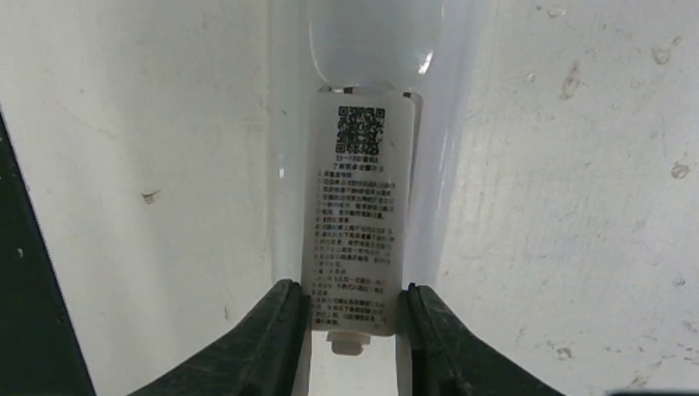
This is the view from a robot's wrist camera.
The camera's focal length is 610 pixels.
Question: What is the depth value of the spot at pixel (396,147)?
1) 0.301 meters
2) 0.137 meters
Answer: 2) 0.137 meters

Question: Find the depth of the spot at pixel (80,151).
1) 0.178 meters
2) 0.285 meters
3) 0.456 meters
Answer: 1) 0.178 meters

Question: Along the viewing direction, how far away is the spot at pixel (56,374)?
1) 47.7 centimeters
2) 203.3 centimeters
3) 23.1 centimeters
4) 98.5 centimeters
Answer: 3) 23.1 centimeters

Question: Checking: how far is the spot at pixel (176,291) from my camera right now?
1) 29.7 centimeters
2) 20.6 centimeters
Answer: 2) 20.6 centimeters

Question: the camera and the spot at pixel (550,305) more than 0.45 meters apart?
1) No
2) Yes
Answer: 1) No

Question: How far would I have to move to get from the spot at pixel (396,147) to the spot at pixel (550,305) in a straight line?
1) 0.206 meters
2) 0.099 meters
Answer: 2) 0.099 meters

